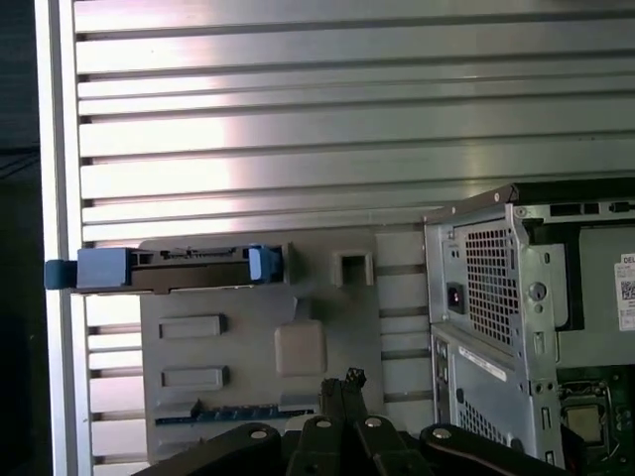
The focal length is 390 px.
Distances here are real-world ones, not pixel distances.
Prompt: Work out how far the spot at (78,309) is from the spot at (273,49). Tell me briefly.
Response: About 307 millimetres apart.

Prompt: closer to camera: the spot at (425,211) or the spot at (489,256)? Tell me briefly.
Response: Closer: the spot at (489,256)

Prompt: What's the distance from my viewpoint to the spot at (348,395)? Tell me briefly.
Response: Depth: 147 millimetres.

